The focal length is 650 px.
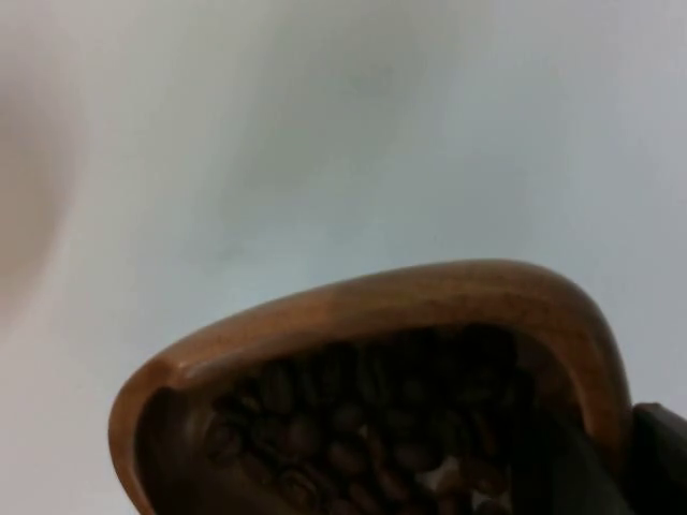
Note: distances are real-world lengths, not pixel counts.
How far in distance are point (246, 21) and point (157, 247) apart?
125mm

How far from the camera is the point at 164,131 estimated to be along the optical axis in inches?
13.33

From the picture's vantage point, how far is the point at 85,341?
0.340m

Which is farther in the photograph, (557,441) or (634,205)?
(634,205)

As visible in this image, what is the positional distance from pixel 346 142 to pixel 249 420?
229mm

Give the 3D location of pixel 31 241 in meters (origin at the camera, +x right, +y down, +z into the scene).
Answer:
(-0.158, -0.018, 0.337)

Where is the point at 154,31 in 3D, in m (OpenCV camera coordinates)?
(-0.096, -0.125, 0.337)

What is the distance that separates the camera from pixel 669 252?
0.354m

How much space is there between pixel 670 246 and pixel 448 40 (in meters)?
0.162

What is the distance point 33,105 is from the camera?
0.335 m

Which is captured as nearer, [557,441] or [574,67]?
[557,441]

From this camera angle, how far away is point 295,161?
343 millimetres

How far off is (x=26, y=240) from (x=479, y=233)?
0.234m

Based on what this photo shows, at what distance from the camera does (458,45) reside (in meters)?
0.346

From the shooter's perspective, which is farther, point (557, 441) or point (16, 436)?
point (16, 436)

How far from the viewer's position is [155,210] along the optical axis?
340 millimetres

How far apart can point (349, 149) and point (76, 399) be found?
7.55 inches

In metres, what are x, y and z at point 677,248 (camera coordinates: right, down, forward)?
(0.180, -0.015, 0.355)

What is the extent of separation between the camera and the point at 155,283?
0.341 meters

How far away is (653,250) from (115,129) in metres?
0.290

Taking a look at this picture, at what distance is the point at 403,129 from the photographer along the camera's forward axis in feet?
1.133
